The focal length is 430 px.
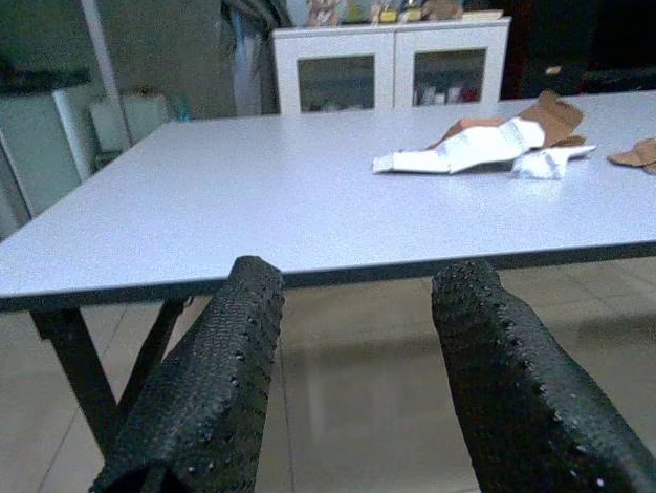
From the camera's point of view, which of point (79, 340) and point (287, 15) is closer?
point (79, 340)

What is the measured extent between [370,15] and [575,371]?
1.562 m

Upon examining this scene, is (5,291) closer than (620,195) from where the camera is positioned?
Yes

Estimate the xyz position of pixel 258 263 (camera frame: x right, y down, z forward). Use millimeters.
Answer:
(-16, 4, 98)

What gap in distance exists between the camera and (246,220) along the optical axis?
43.0 cm

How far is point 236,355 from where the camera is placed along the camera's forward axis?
66 mm

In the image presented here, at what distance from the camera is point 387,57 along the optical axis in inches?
49.04

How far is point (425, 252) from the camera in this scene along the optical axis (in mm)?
351

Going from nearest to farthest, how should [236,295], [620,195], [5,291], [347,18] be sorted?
[236,295], [5,291], [620,195], [347,18]

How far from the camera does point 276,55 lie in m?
1.185

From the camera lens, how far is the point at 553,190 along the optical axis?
0.459 m

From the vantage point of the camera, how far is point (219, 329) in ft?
0.227

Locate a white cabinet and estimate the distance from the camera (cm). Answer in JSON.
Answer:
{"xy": [393, 69], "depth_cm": 126.6}

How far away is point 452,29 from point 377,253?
3.744ft

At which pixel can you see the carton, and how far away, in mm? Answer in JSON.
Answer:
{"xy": [471, 147], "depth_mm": 519}

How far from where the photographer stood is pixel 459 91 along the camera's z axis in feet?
4.423

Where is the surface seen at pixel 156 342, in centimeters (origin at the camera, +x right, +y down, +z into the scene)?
(-23.0, 12.8, 56.4)

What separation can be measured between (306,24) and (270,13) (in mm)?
124

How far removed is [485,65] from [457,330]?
141.6 cm
